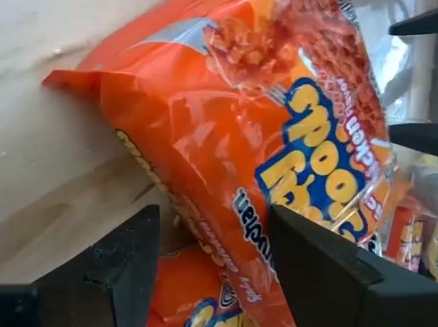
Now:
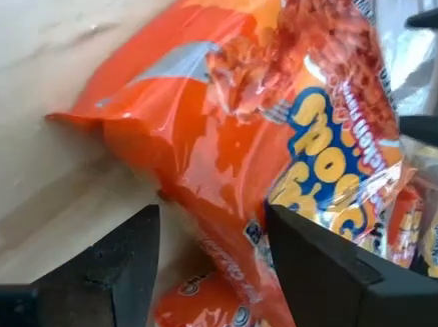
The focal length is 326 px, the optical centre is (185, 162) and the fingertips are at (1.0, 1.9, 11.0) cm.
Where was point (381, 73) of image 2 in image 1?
[370, 74]
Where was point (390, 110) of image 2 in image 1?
[380, 111]
